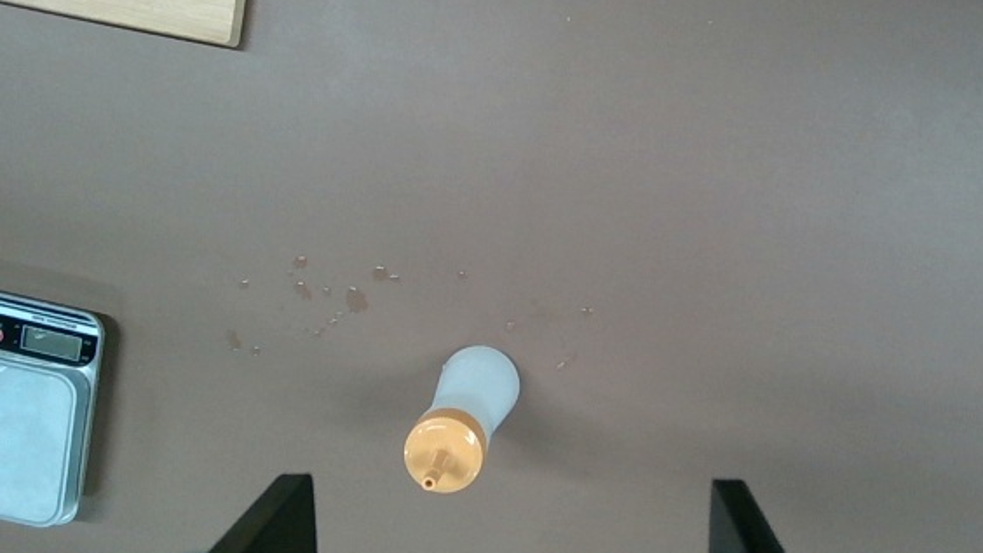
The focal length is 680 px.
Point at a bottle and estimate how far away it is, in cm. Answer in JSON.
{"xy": [478, 384], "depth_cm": 53.2}
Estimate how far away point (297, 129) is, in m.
0.592
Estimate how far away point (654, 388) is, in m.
0.601
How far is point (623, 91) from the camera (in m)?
0.576
